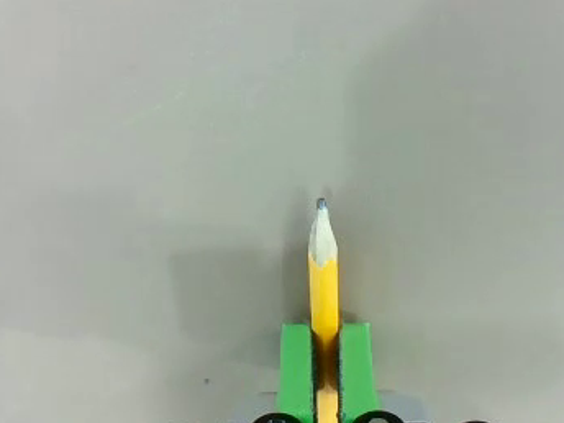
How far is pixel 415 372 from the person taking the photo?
16.7cm

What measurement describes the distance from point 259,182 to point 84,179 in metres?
0.05

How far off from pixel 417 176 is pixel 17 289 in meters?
0.12

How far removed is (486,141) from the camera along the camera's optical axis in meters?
0.13

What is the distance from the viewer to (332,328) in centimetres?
15.0

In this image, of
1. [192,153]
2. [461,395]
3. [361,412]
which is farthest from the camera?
[461,395]

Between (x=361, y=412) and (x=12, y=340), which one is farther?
(x=12, y=340)

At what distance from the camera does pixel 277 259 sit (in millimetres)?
154

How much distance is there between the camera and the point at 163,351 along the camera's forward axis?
0.566 feet

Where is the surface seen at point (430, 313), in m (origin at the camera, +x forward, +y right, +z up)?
(0.157, 0.040, -0.028)

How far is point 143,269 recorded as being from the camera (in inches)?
6.29

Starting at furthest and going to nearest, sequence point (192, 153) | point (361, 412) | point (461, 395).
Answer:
1. point (461, 395)
2. point (192, 153)
3. point (361, 412)

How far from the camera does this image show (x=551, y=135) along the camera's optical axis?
0.430 feet

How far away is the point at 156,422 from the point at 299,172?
103 millimetres

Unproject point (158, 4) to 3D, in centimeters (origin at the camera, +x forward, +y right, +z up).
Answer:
(12.7, -2.8, 4.6)

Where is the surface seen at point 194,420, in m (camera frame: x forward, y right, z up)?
(0.185, -0.029, -0.068)

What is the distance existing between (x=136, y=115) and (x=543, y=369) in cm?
13.6

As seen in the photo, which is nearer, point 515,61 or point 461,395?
point 515,61

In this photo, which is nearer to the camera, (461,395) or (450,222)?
(450,222)

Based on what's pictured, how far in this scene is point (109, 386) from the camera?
182 millimetres

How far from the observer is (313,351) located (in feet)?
0.48

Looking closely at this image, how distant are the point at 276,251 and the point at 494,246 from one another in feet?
0.18

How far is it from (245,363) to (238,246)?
4.0 centimetres
